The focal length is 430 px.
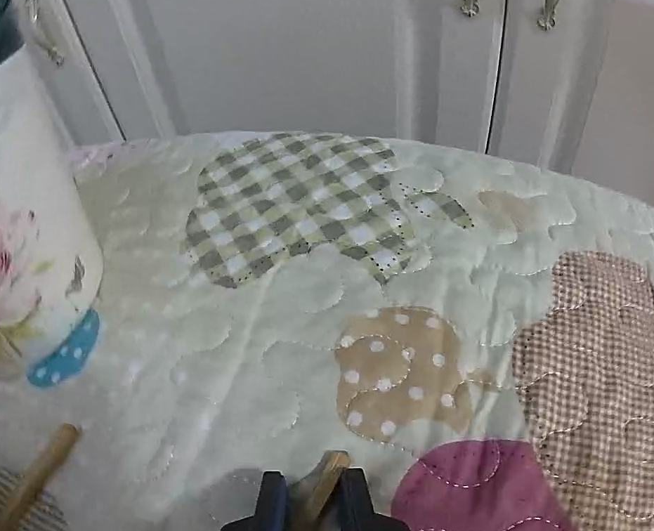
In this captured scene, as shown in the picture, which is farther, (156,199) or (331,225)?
(156,199)

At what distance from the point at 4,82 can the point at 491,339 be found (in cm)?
18.2

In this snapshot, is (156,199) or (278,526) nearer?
(278,526)

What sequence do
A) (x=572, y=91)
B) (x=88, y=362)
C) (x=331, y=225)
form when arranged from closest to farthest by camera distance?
(x=88, y=362), (x=331, y=225), (x=572, y=91)

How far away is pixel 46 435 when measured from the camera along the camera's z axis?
129 mm

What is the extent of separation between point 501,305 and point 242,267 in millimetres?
100

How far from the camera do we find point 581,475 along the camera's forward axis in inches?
4.15

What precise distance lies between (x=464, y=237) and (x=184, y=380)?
12.1cm

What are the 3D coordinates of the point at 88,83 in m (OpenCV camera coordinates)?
(-0.282, -0.247, 0.448)

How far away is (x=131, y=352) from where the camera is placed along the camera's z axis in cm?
15.0

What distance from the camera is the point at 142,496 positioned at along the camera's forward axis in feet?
0.368

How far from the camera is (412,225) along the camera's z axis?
178 mm

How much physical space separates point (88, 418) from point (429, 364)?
122 millimetres

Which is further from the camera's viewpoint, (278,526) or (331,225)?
(331,225)

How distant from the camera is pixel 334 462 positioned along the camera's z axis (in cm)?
11.6

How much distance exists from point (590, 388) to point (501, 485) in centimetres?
4.9

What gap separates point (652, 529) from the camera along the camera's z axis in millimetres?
88

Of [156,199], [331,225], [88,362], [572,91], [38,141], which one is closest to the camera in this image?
[38,141]

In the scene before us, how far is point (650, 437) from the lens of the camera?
0.110m

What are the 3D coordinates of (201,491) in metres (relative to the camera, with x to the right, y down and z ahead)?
(-0.038, 0.066, 0.113)

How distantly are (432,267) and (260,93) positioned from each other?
367mm

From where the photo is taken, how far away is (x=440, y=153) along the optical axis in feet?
0.696

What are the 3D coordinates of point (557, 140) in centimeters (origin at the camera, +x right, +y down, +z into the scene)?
(25.2, -15.4, 42.3)
